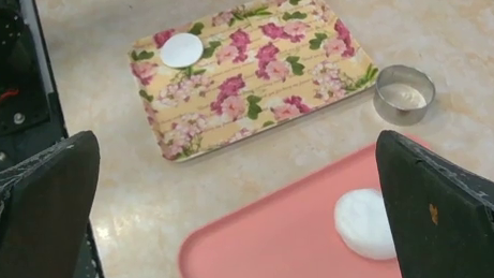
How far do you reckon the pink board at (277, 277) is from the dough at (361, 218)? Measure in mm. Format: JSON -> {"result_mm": 103}
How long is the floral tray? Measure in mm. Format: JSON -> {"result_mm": 298}
